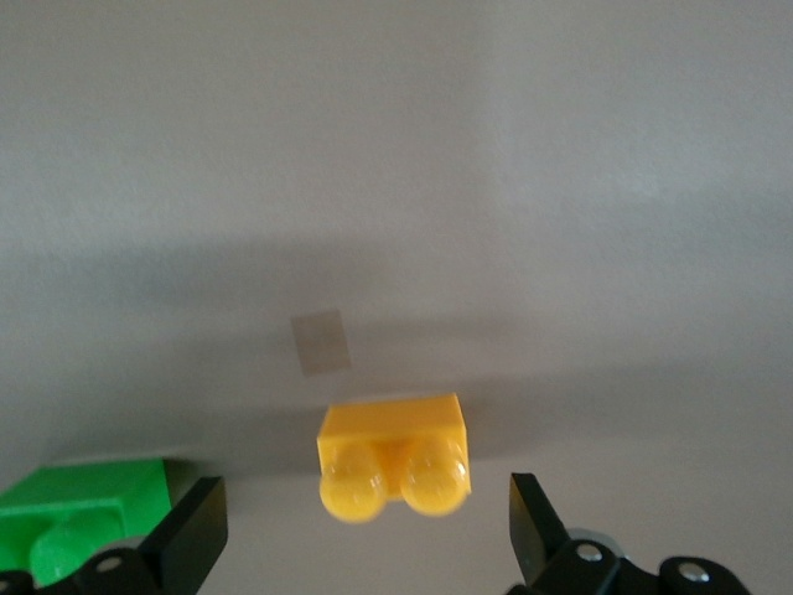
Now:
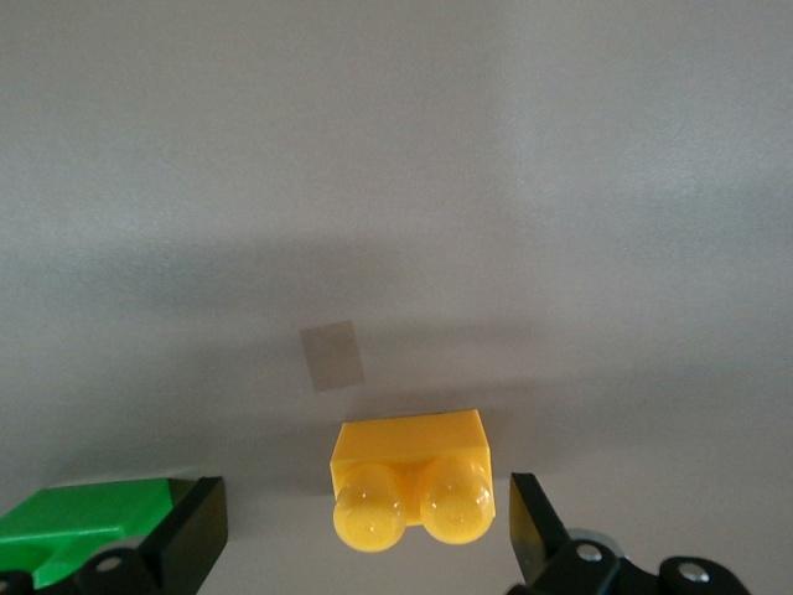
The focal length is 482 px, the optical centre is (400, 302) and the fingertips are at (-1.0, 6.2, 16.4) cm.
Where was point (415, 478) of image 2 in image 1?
[396, 455]
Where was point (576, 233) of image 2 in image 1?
[550, 231]
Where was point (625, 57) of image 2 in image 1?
[595, 67]
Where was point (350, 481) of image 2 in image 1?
[335, 457]
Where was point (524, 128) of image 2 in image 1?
[502, 131]
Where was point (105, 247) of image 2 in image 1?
[106, 237]
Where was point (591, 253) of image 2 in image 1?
[564, 250]
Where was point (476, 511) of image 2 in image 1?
[452, 485]
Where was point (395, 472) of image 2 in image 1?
[378, 450]
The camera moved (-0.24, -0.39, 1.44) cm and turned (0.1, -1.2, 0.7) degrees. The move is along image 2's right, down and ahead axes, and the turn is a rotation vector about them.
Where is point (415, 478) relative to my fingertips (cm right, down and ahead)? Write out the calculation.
Same point in image 1: (396, 455)
Lens distortion: small
Without the rotation = (396, 455) rotated by (-0.1, 1.2, -0.7) degrees = (408, 456)
Disparity in y = 456 - 478 = -22 px
Pixels from centre = 456 - 302 = 154 px
Depth = (focal length * move down - pixels from centre * move ahead) / disparity = (482 * (-0.39) - 154 * 1.44) / (-22) = (-187.98 - 221.76) / (-22) = -409.74 / (-22) = 18.6 cm
Right of the camera = (x - centre x) * depth / focal length = (415 - 400) * 18.6 / 482 = 0.6 cm
Down from the camera = (y - centre y) * depth / focal length = (478 - 302) * 18.6 / 482 = 6.8 cm
From the fingertips = (right, down, depth) - fingertips = (0.6, 6.8, 18.6) - (-1.0, 6.2, 16.4) = (1.6, 0.6, 2.2) cm
Is that point where the fingertips would close? no
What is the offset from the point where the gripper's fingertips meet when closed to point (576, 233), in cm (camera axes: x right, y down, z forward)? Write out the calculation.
Same point in image 1: (550, 231)
Lens distortion: small
Without the rotation = (550, 231) rotated by (-0.1, 1.2, -0.7) degrees = (560, 229)
Disparity in x = 560 - 576 = -16 px
Pixels from centre = 560 - 400 = 160 px
Depth = (focal length * move right - pixels from centre * move ahead) / disparity = (482 * (-0.24) - 160 * 1.44) / (-16) = (-115.68 - 230.4) / (-16) = -346.08 / (-16) = 21.6 cm
Right of the camera = (x - centre x) * depth / focal length = (576 - 400) * 21.6 / 482 = 7.9 cm
Down from the camera = (y - centre y) * depth / focal length = (233 - 302) * 21.6 / 482 = -3.1 cm
From the fingertips = (right, down, depth) - fingertips = (7.9, -3.1, 21.6) - (-1.0, 6.2, 16.4) = (8.9, -9.3, 5.2) cm
Is that point where the fingertips would close? no
